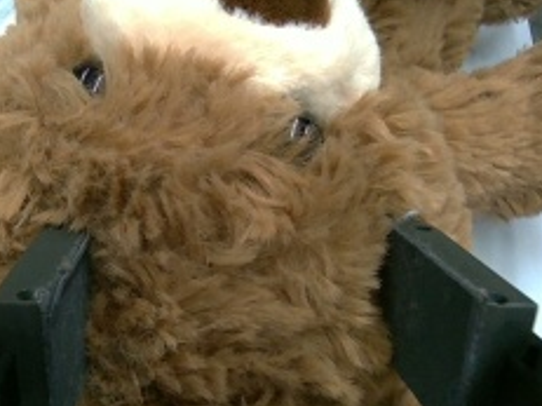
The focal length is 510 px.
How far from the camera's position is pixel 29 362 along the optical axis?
0.199ft

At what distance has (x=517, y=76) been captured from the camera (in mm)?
143

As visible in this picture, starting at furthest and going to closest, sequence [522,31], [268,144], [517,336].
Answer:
1. [522,31]
2. [268,144]
3. [517,336]

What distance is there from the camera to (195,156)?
0.274 ft

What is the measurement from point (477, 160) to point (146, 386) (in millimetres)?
95

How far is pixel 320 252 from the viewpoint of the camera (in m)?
0.09

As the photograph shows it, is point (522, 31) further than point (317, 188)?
Yes

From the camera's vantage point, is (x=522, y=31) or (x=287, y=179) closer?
(x=287, y=179)

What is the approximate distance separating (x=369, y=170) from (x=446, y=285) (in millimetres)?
27

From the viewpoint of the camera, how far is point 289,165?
3.55 inches

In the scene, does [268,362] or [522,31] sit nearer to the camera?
[268,362]

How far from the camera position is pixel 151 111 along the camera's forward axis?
0.09 m

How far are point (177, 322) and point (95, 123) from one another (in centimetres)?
3.6

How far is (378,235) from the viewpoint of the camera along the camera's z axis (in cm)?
9.4

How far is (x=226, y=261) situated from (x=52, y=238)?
28 millimetres

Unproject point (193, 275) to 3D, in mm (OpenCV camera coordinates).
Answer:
(-13, 12, 83)

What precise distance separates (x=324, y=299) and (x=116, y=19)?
60 millimetres

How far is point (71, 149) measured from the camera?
81 mm

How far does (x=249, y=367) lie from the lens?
0.08m

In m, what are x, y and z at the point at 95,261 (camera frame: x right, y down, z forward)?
(-0.029, 0.010, 0.081)

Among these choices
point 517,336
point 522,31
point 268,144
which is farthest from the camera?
point 522,31

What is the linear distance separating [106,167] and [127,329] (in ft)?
0.09

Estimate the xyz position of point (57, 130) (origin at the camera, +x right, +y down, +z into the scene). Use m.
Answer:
(-0.036, -0.012, 0.082)
